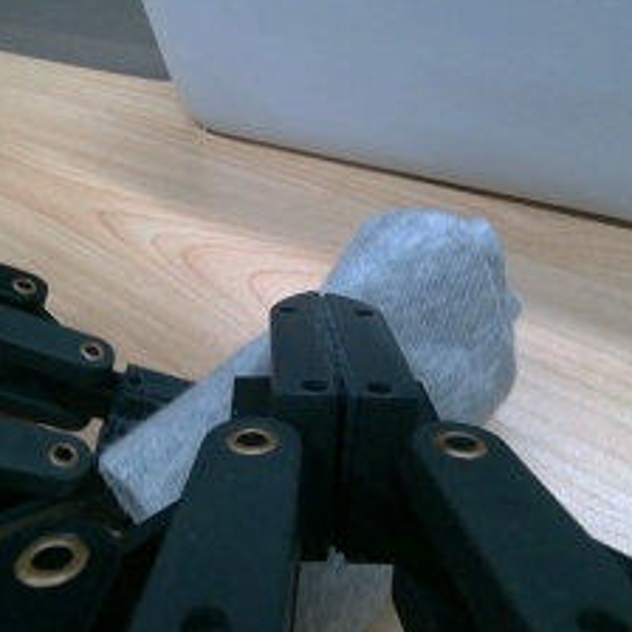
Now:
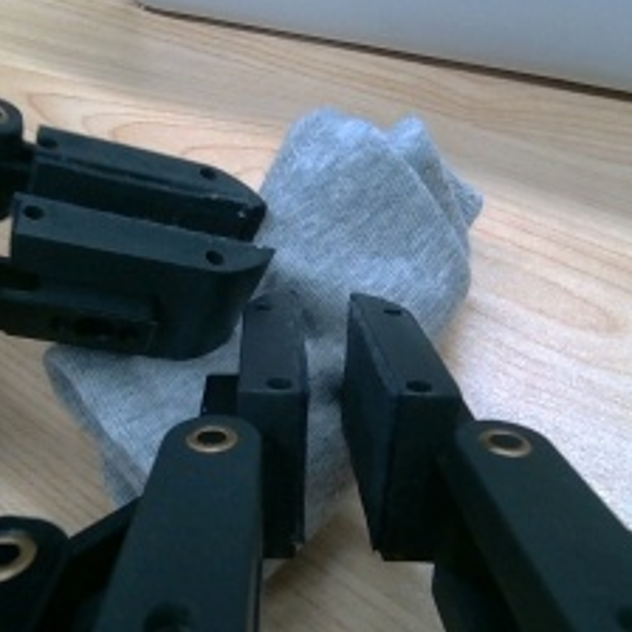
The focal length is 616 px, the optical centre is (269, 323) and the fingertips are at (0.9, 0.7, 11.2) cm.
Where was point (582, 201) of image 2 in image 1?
out of view
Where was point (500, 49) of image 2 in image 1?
[546, 184]
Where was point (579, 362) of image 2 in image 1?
out of view
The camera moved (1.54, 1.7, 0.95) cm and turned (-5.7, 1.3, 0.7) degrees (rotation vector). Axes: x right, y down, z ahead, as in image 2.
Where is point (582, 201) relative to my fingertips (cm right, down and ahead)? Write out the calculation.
Match in image 1: out of view, so can't triangulate
Estimated depth ≈ 14.7 cm
Right of the camera = (x - centre x) · depth / focal length = (582 - 269) · 14.7 / 616 = 7.5 cm
Down from the camera = (y - centre y) · depth / focal length = (201 - 323) · 14.7 / 616 = -2.9 cm
Offset = (right, down, depth) - fingertips = (7.5, -2.9, 14.7) - (0.9, 0.7, 11.2) = (6.6, -3.6, 3.5) cm
Between the fingers? no
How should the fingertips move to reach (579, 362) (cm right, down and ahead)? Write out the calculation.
Match in image 1: out of view, so can't triangulate
Estimated depth ≈ 12.4 cm
Right of the camera = (x - centre x) · depth / focal length = (579 - 269) · 12.4 / 616 = 6.2 cm
Down from the camera = (y - centre y) · depth / focal length = (362 - 323) · 12.4 / 616 = 0.8 cm
Offset = (right, down, depth) - fingertips = (6.2, 0.8, 12.4) - (0.9, 0.7, 11.2) = (5.3, 0.1, 1.2) cm
Between the fingers? no
